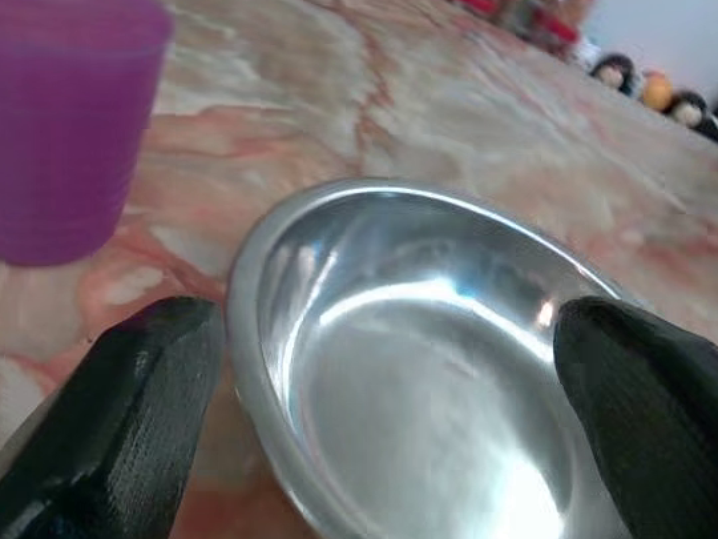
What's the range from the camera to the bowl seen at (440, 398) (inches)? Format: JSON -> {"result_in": 7.7}
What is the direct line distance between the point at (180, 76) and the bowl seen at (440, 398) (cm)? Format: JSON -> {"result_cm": 23.3}
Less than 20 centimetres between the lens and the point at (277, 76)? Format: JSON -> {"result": false}
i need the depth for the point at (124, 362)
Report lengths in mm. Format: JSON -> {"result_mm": 69}
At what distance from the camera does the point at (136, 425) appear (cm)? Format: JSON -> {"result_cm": 6.4}
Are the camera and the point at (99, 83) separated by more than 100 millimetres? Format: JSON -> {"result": true}
